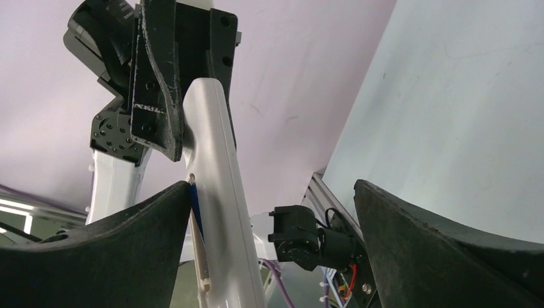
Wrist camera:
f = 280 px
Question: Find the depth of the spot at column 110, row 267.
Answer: 75 millimeters.

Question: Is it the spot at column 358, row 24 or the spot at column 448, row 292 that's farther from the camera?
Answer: The spot at column 358, row 24.

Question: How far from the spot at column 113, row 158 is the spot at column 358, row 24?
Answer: 623 millimeters.

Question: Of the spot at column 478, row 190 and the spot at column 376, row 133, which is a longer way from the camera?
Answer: The spot at column 376, row 133.

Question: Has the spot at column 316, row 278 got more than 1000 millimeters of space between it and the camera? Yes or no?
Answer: No.

